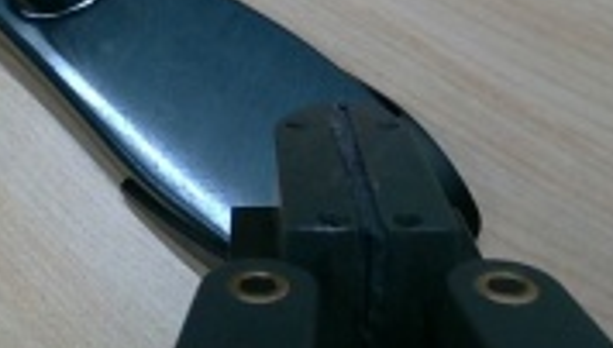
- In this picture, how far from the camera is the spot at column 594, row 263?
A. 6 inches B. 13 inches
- A.
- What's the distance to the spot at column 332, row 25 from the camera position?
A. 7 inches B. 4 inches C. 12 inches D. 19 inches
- A.
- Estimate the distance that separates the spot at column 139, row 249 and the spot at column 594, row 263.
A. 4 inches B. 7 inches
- A.
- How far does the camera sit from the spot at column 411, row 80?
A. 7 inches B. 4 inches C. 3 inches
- A.
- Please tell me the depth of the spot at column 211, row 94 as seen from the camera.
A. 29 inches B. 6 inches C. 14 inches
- B.
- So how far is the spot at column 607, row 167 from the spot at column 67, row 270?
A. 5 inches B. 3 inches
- A.
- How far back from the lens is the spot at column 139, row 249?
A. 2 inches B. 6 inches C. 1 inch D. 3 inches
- B.
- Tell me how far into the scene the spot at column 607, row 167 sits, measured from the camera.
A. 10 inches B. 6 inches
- B.
